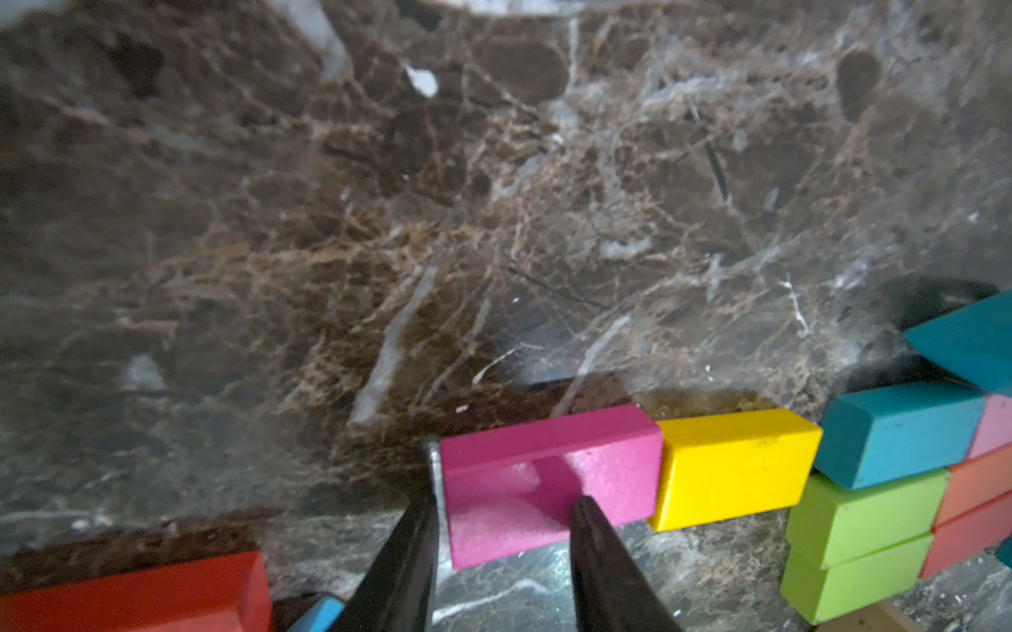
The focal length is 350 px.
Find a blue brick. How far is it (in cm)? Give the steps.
Position in the image: (901, 431)
Endpoints: (891, 386), (907, 476)
Span in pixels = sqrt((907 - 891)^2 + (476 - 386)^2) = 91 px
True span ≈ 3.2 cm
Depth = focal length * true span / span in pixels = 350 * 3.2 / 91 = 12.3 cm
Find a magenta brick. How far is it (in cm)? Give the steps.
Position in the image: (518, 472)
Endpoints: (446, 504), (660, 465)
Span in pixels = sqrt((660 - 446)^2 + (504 - 465)^2) = 218 px
True span ≈ 5.9 cm
Depth = focal length * true span / span in pixels = 350 * 5.9 / 218 = 9.5 cm
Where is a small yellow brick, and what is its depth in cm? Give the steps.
Position in the image: (736, 466)
Endpoints: (729, 414), (739, 516)
Span in pixels = sqrt((739 - 729)^2 + (516 - 414)^2) = 102 px
True span ≈ 3.2 cm
Depth = focal length * true span / span in pixels = 350 * 3.2 / 102 = 11.0 cm
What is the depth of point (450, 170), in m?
0.080
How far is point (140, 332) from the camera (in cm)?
7.3
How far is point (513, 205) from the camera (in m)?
0.085
